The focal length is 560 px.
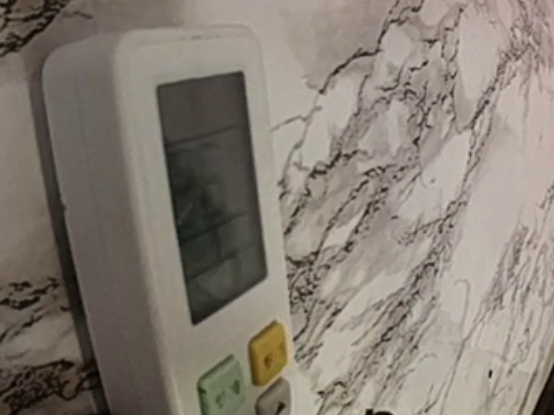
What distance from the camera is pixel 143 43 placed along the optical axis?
0.241 ft

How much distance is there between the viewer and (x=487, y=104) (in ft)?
0.85

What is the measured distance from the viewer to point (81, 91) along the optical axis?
0.243ft

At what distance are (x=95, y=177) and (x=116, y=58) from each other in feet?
0.06

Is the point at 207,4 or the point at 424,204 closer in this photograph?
the point at 207,4

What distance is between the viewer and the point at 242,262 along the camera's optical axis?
0.09m

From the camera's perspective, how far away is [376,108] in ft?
0.55

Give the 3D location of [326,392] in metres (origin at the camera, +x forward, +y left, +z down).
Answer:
(0.162, -0.015, 0.056)

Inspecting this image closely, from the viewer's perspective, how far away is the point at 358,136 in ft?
0.53

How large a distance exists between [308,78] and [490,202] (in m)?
0.17

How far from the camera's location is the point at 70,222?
83mm

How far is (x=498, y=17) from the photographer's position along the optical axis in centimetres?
27.2

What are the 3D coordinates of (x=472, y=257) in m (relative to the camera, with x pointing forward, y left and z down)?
(0.255, -0.093, 0.025)

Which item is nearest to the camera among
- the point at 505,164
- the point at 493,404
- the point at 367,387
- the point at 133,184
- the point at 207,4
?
the point at 133,184

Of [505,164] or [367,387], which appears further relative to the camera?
[505,164]

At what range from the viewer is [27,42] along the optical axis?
0.08 m

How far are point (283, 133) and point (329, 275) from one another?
45 mm

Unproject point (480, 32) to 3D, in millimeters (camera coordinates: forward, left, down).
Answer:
(247, -99, -82)

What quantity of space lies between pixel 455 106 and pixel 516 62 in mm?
115

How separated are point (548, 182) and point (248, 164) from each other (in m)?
0.38

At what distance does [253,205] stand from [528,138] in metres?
0.29

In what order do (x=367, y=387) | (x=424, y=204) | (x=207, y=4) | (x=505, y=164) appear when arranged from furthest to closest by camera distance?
(x=505, y=164) > (x=424, y=204) > (x=367, y=387) > (x=207, y=4)

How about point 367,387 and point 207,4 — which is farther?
point 367,387
